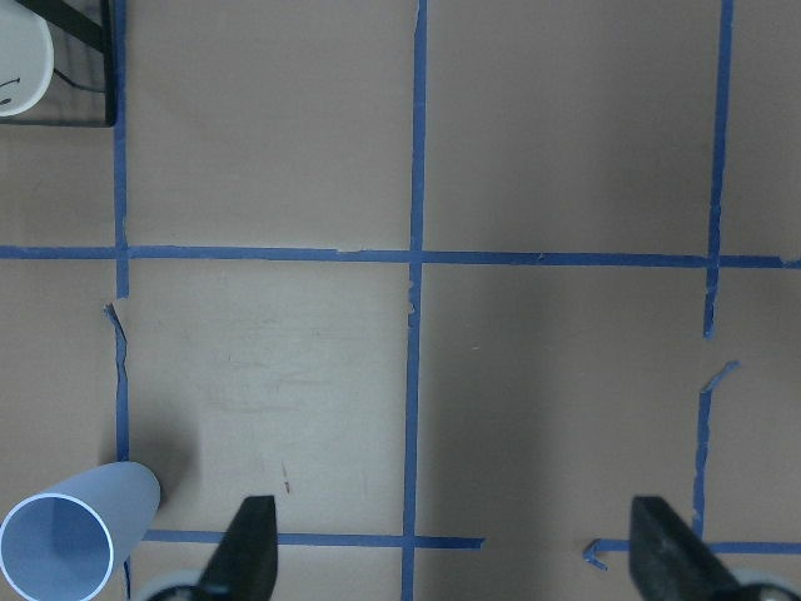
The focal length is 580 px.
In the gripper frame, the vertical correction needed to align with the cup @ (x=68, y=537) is 5.9 inches down.
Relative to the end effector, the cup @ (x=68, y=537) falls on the left.
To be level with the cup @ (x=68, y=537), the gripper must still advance 10.4 inches.
